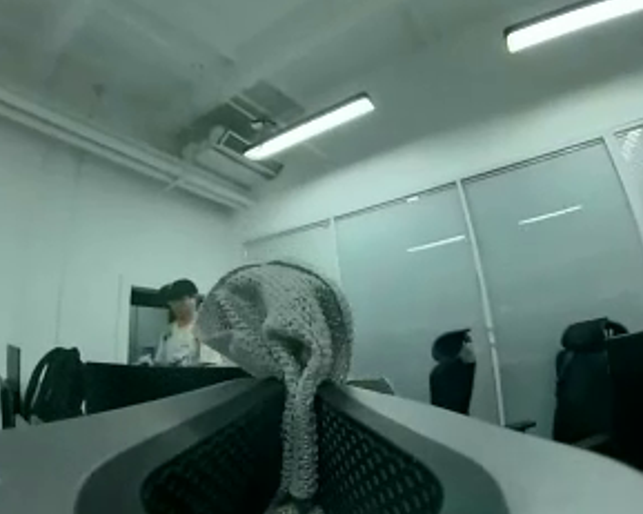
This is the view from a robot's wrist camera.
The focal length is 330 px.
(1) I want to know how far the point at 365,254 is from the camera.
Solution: 2.89 meters
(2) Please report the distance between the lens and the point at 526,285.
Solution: 2.18 meters
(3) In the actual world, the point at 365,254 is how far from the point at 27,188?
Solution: 2.84 meters
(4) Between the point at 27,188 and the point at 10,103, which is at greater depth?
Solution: The point at 27,188
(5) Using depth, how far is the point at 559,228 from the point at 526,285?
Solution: 0.47 meters
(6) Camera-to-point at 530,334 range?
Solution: 2.11 meters
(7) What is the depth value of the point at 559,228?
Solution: 2.11 meters
